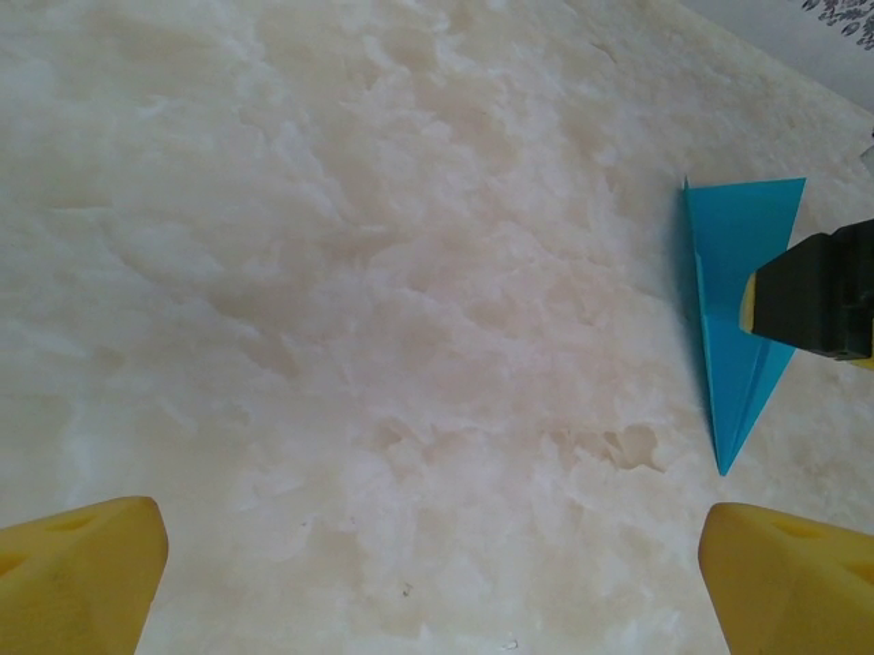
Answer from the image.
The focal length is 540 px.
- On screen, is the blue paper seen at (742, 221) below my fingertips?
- No.
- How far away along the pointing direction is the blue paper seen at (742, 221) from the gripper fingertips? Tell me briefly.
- Approximately 29.2 centimetres.
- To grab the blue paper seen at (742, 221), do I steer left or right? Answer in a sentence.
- Pretty sure it's right.
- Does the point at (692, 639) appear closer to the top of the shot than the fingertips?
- No.
